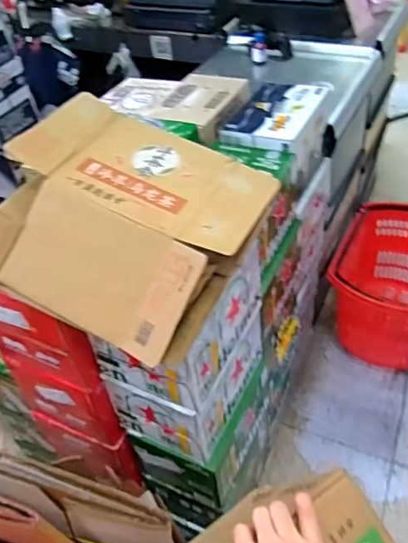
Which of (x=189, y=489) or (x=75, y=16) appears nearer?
(x=189, y=489)

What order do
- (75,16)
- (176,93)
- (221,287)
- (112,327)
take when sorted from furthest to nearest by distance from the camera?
(75,16) > (176,93) > (221,287) > (112,327)

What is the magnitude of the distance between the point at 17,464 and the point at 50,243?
33.1cm

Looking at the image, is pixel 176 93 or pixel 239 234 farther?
pixel 176 93

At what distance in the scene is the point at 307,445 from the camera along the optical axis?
1.640m

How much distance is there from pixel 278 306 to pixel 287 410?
0.650 meters

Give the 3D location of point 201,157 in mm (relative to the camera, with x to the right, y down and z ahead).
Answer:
(-5, -195, 839)

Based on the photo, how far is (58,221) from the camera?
0.761 metres

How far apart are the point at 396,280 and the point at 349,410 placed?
24.55 inches

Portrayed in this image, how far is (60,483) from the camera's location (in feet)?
2.408

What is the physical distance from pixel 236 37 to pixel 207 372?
5.127ft

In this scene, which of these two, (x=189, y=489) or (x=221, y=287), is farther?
(x=189, y=489)

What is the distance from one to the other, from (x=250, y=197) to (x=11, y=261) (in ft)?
1.263

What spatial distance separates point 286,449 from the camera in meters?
1.642

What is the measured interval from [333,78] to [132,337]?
1.479 meters

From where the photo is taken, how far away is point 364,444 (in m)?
1.640

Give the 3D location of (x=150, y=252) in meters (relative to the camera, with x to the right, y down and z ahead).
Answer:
(-0.078, -0.028, 0.729)

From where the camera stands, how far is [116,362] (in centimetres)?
86.3

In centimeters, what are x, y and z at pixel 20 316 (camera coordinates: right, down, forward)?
(-30.5, 7.4, 83.5)

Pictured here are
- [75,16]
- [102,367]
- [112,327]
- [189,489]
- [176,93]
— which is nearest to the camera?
[112,327]

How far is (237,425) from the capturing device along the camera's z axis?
1067mm

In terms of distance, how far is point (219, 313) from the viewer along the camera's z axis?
0.813 metres

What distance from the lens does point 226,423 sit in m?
1.017
